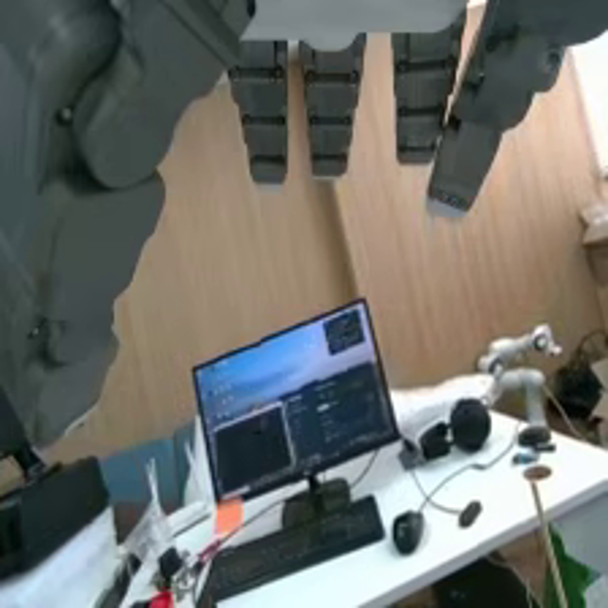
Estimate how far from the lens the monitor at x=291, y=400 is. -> about 1.077 meters
